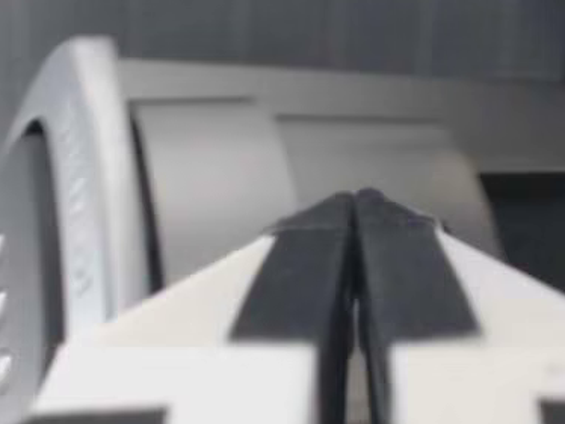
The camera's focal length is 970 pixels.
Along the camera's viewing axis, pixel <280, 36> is 44.4 centimeters out.
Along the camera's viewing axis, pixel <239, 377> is 6.4 centimeters out.
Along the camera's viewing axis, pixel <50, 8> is 41.8 centimeters out.
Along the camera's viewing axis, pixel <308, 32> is 44.6 centimeters out.
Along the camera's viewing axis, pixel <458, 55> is 46.6 centimeters out.
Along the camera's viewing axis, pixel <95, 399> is 6.3 centimeters out.
